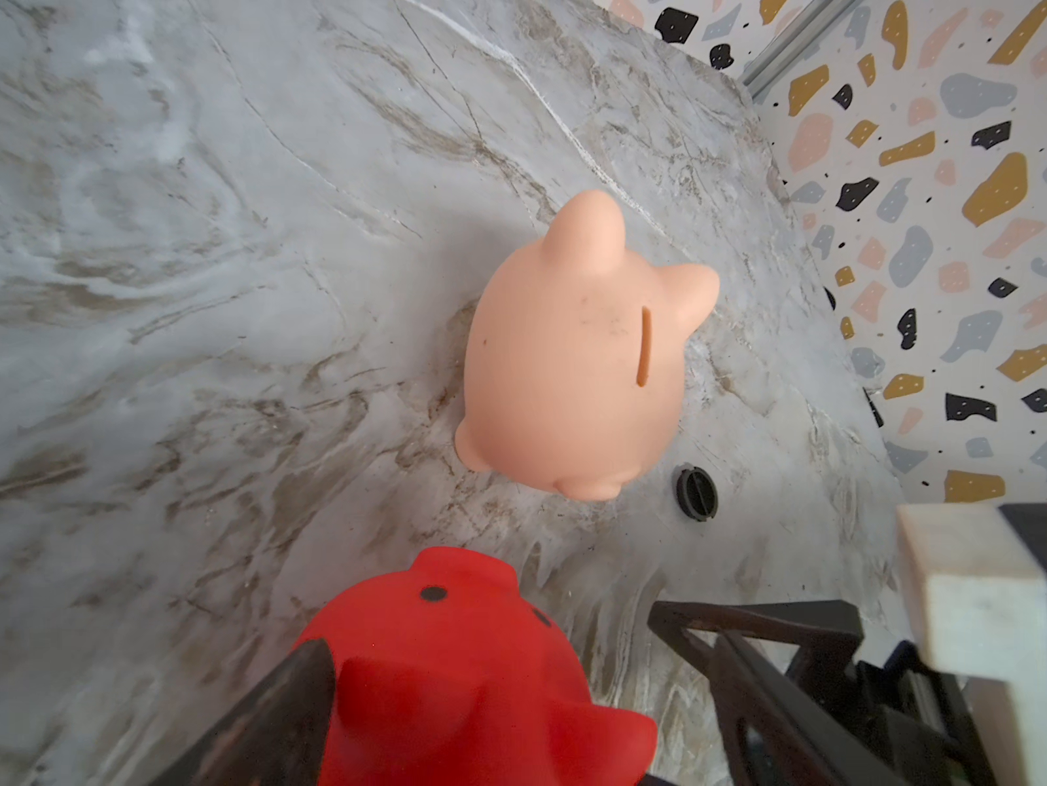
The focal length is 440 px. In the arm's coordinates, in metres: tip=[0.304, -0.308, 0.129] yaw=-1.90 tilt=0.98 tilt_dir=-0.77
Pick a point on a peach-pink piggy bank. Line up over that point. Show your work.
Peach-pink piggy bank: at (586, 320)
Where the gripper would land: (378, 629)
Gap right in the picture ≈ 0.038 m
Gap up in the picture ≈ 0.100 m
Picture right, in the arm's axes = (cos(yaw), sin(yaw)) = (cos(-1.90), sin(-1.90)) = (-0.323, -0.946)
Picture up, in the arm's axes = (-sin(yaw), cos(yaw)) = (0.946, -0.323)
Move = gap right × picture right + gap up × picture up = 0.038 × (-0.323, -0.946) + 0.100 × (0.946, -0.323) = (0.082, -0.068) m
Target = tip + move = (0.304, -0.308) + (0.082, -0.068) = (0.386, -0.376) m
Distance to move = √(0.082² + (-0.068)²) = 0.107 m
Lined up already (within 0.02 m)? 0.107 ≥ 0.02, so no
